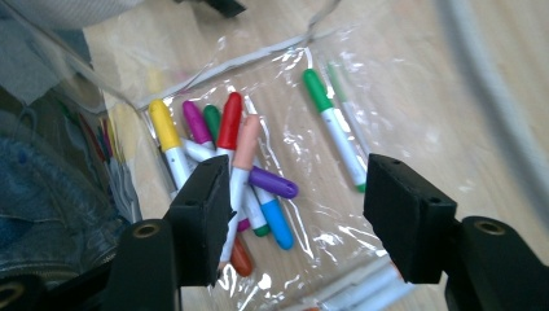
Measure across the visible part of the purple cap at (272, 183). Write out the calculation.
Real span: about 4.6 cm
Edge pixels: (250, 173), (297, 194)
Span in pixels = sqrt((297 - 250)^2 + (194 - 173)^2) = 51 px
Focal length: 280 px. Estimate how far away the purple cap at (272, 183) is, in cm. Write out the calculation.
Depth = focal length * real span / span in pixels = 280 * 4.6 / 51 = 25.3 cm
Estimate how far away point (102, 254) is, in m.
0.282
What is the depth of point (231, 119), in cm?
23.2
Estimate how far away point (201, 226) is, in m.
0.070
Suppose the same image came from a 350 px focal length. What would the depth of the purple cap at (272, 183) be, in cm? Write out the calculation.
Depth = focal length * real span / span in pixels = 350 * 4.6 / 51 = 31.6 cm
